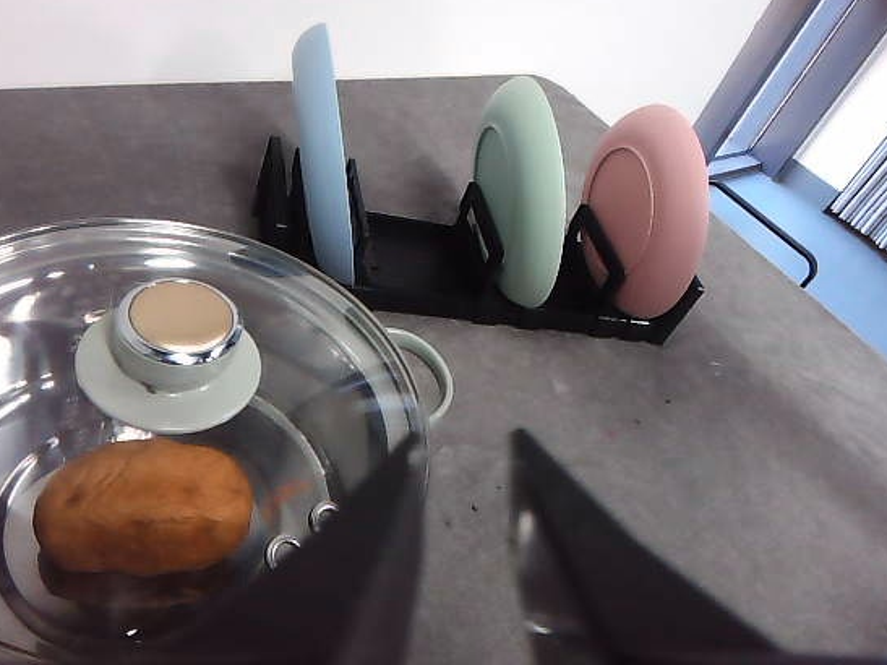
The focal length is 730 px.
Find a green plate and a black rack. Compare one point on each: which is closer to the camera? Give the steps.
Green plate: pixel (518, 163), depth ≈ 57.4 cm
Black rack: pixel (417, 266), depth ≈ 68.1 cm
Depths: 57.4 < 68.1
Answer: green plate
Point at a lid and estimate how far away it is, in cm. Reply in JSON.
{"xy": [287, 380], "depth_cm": 44.2}
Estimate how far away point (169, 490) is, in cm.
33.8
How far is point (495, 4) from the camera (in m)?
1.001
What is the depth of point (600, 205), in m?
0.723
